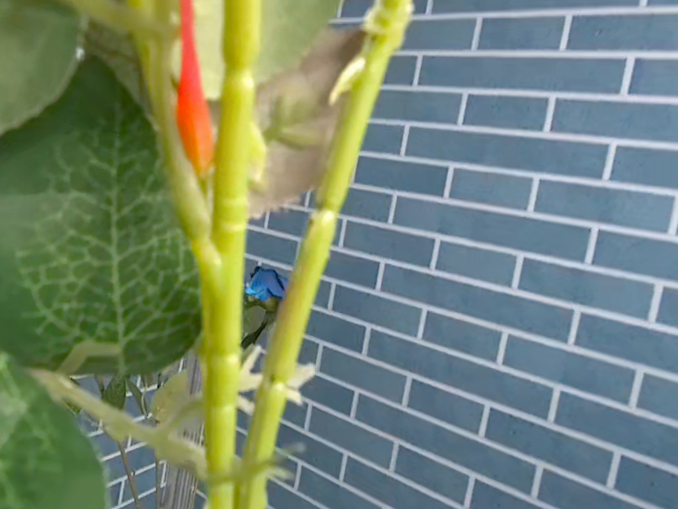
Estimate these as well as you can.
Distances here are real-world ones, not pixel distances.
range the point at x=591, y=226 to the point at x=462, y=405 - 23.6 cm.
range the point at x=327, y=499 to the point at x=670, y=409 - 41.0 cm.
range the point at x=407, y=325 to the point at x=511, y=442 - 16.1 cm.
depth reading for the point at x=585, y=174 - 65.5 cm.
depth reading for the point at x=511, y=442 - 69.7 cm.
